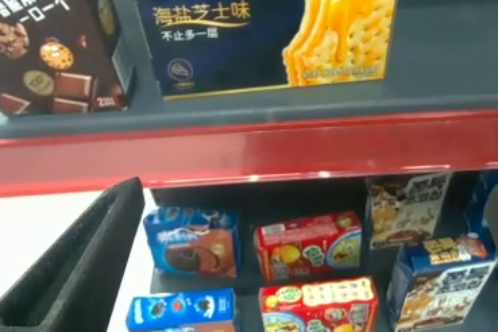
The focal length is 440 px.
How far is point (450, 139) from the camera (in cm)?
28.5
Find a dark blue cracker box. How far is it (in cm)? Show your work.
Location: (178, 323)
Endpoints: (129, 329), (233, 318)
Apparent size = sqrt((233 - 129)^2 + (329 - 318)^2) = 105 px
Physical size ≈ 12.6 cm
Depth = focal length * physical size / apparent size = 440 * 12.6 / 105 = 52.8 cm
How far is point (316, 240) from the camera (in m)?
0.595
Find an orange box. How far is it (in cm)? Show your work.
Location: (323, 309)
Endpoints: (262, 316), (376, 304)
Apparent size = sqrt((376 - 262)^2 + (316 - 304)^2) = 115 px
Physical size ≈ 13.9 cm
Depth = focal length * physical size / apparent size = 440 * 13.9 / 115 = 53.2 cm
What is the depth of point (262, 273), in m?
0.633
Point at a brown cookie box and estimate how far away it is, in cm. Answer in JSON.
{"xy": [31, 26], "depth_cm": 24.3}
